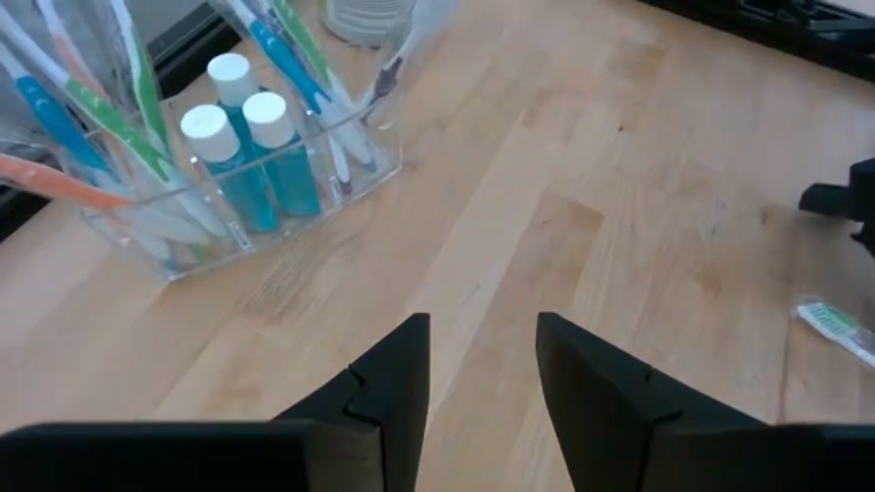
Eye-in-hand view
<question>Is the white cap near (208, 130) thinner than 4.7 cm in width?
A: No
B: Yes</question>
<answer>B</answer>
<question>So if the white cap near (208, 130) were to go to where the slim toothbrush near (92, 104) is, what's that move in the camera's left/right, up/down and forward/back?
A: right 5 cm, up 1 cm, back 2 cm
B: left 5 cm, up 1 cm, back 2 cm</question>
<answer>B</answer>
